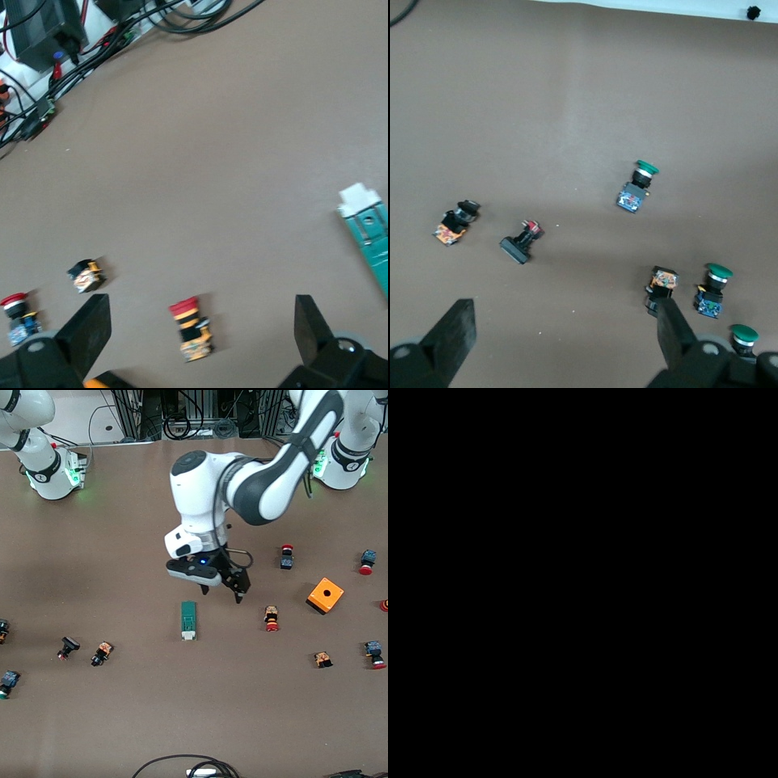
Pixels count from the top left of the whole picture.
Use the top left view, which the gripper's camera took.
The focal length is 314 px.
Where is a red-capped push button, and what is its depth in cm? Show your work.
Location: (188, 331)
Edges: (185, 300), (201, 358)
Apparent span = √((201 − 185)² + (358 − 300)²) = 60 px
True span ≈ 7.3 cm
Distance = focal length × true span ÷ apparent span = 314 × 7.3 ÷ 60 = 38.2 cm
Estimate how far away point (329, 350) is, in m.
0.104
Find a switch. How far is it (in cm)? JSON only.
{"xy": [383, 245], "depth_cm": 32.9}
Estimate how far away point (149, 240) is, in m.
0.467
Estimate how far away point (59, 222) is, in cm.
53.4
